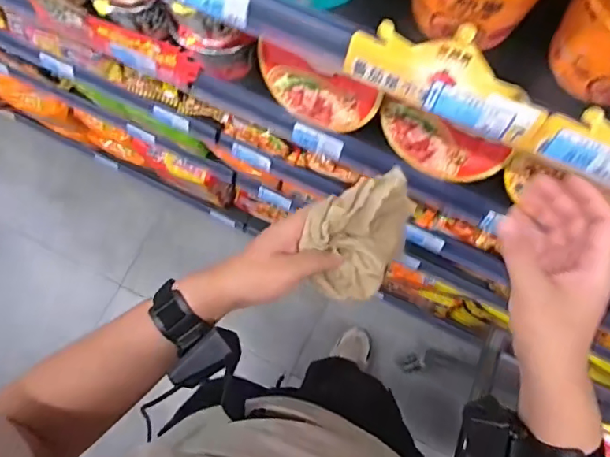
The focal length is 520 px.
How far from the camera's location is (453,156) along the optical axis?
2.321 ft

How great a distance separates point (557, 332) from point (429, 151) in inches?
14.73

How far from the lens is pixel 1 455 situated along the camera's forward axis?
40.3cm

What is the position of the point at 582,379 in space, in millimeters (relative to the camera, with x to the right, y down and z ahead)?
(207, 113, 392)

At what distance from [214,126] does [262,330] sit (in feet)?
2.510

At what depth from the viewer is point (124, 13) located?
28.72 inches

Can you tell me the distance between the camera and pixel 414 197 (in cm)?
91.6

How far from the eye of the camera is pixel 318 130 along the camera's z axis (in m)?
0.768

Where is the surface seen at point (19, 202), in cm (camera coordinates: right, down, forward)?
(-96.9, -9.0, 178.0)

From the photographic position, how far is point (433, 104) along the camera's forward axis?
0.529 metres

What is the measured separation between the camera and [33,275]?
186.1 cm

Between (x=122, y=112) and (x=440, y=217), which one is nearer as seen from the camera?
(x=440, y=217)

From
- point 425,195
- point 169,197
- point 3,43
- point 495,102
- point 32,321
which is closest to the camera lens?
point 495,102

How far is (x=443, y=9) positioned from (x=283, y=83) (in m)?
0.319

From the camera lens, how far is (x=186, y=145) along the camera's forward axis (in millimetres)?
1149

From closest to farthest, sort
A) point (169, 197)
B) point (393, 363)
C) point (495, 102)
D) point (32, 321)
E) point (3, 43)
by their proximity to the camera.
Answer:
1. point (495, 102)
2. point (3, 43)
3. point (393, 363)
4. point (169, 197)
5. point (32, 321)

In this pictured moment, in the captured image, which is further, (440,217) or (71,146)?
(71,146)

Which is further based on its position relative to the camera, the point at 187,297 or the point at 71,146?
the point at 71,146

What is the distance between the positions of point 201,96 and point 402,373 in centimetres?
100.2

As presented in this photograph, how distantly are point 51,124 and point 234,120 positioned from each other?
29.95 inches

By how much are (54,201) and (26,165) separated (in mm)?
145

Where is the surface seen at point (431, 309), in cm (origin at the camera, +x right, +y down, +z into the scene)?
(35.0, 22.4, 145.2)

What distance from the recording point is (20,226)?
1818 millimetres
